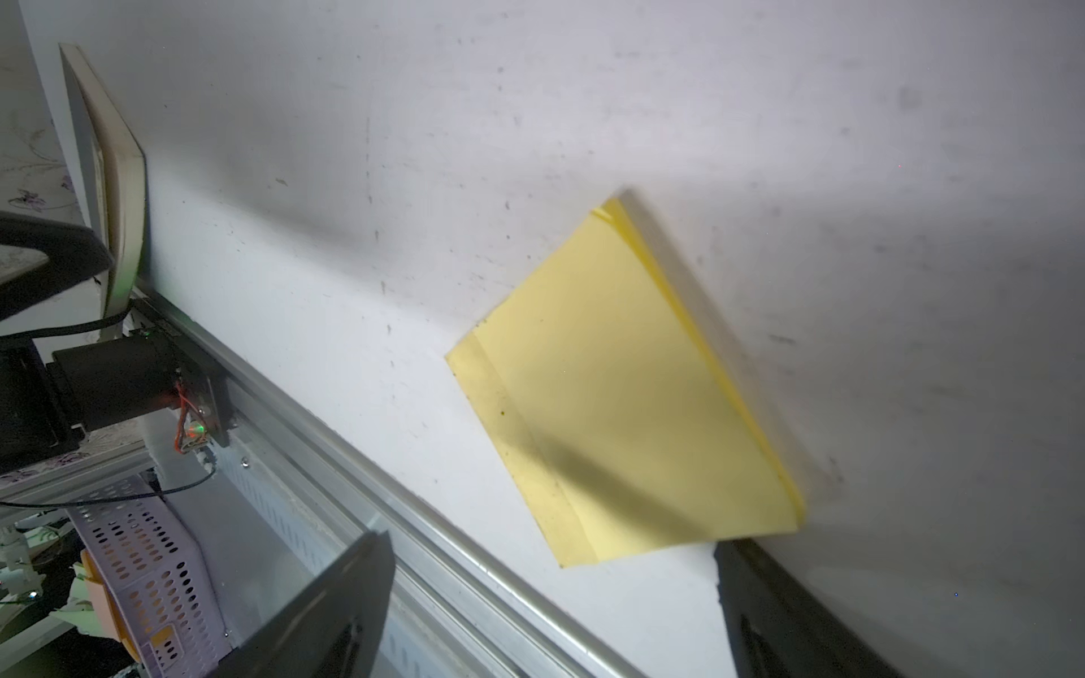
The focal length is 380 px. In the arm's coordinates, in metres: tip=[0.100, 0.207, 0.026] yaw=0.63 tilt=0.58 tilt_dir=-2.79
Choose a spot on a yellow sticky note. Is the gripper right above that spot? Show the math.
Yellow sticky note: pixel (638, 457)
Going straight down, the gripper lands at: (588, 497)
Error right in the picture: about 0.014 m
Error up in the picture: about 0.018 m
Picture right, in the arm's axes = (cos(yaw), sin(yaw)) = (cos(0.63), sin(0.63)) = (0.808, 0.589)
Picture up, in the arm's axes = (-sin(yaw), cos(yaw)) = (-0.589, 0.808)
Move = error right * picture right + error up * picture up = 0.014 * (0.808, 0.589) + 0.018 * (-0.589, 0.808) = (0.001, 0.023) m
New position = tip + move = (0.100, 0.207) + (0.001, 0.023) = (0.101, 0.230) m
Length of the move = sqrt(0.001^2 + 0.023^2) = 0.023 m
Lined up (within 0.02 m)? 0.023 >= 0.02, so no
